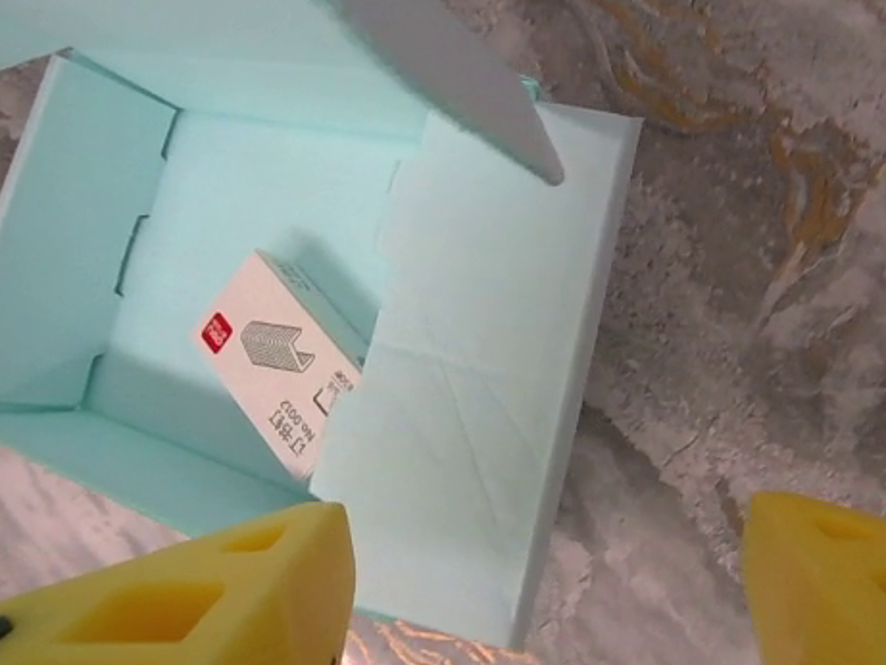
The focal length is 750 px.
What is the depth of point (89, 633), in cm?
6.6
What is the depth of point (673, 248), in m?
0.18
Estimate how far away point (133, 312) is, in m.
0.23
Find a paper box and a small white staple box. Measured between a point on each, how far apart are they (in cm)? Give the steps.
Paper box: at (260, 85), depth ≈ 19.2 cm
Small white staple box: at (264, 339), depth ≈ 19.3 cm
Gap in the image plane ≈ 6.5 cm
Depth gap = 19.3 − 19.2 = 0.1 cm
Total distance = √(gap in the image plane² + depth gap²) = √(6.5² + 0.1²) = 6.5 cm
